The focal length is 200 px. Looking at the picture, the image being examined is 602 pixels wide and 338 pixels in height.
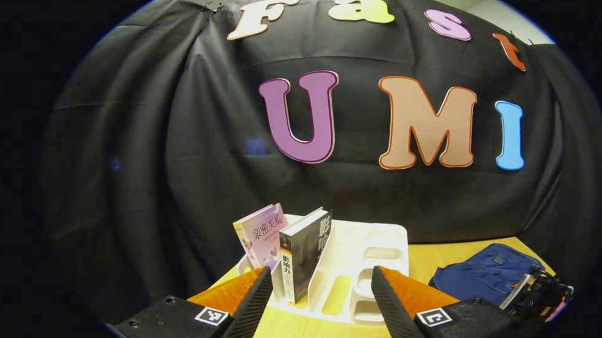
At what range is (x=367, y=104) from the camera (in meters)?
0.483

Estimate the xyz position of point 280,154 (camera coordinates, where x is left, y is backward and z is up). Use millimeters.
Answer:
(63, -607, 50)

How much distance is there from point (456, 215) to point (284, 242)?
0.571 meters

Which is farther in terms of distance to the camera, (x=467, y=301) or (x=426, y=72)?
(x=426, y=72)

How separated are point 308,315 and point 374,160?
18.94 inches

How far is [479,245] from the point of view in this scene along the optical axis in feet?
1.466

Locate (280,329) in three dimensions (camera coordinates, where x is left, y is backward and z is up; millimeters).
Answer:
(59, -271, -370)

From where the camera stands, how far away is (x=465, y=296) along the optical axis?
0.223 meters

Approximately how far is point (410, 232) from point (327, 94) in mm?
561

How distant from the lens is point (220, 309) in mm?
69

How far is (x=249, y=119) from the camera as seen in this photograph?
1.979 feet

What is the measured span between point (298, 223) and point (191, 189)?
0.458m

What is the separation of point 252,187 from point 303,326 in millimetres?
512

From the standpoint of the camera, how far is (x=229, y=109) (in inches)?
23.65

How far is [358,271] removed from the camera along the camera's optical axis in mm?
292

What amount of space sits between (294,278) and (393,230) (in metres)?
0.256

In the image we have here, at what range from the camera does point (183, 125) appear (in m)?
0.579

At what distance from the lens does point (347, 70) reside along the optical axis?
1.567ft

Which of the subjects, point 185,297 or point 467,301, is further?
point 185,297

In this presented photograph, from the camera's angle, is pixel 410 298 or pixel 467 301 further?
pixel 410 298

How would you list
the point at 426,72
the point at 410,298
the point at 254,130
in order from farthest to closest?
1. the point at 254,130
2. the point at 426,72
3. the point at 410,298

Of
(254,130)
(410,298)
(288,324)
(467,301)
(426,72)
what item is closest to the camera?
(467,301)

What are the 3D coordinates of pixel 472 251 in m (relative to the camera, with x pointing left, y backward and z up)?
(-0.596, -0.424, -0.319)
